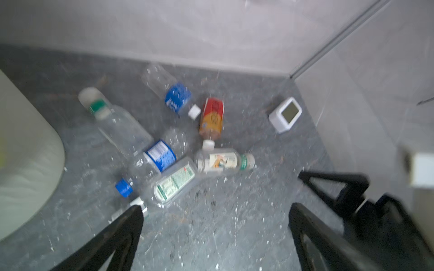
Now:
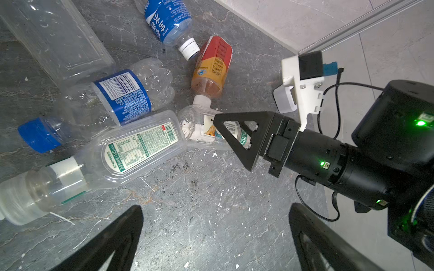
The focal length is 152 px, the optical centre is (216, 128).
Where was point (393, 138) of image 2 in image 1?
moved
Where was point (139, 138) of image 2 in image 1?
[172, 178]
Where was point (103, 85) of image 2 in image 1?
[149, 152]
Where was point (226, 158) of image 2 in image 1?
[235, 180]
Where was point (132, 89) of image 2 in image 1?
[164, 150]
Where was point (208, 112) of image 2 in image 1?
[212, 151]
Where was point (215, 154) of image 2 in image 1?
[226, 178]
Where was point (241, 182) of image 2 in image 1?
[252, 198]
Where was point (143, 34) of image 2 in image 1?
[165, 111]
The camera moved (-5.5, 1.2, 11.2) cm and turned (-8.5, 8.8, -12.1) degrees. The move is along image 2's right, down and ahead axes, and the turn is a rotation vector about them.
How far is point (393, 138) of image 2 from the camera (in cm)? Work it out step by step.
Same point in image 1: it moved, so can't triangulate
Estimated depth ≈ 13.2 cm
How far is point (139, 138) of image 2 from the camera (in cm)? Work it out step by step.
Same point in image 1: (172, 178)
Lens distortion: small
With the camera's turn undone = (172, 178) rotated by (8.5, -8.8, 12.1) degrees = (140, 143)
Shift in y = 143 − 138 = 5 px, too small to triangulate
Estimated depth ≈ 17.2 cm
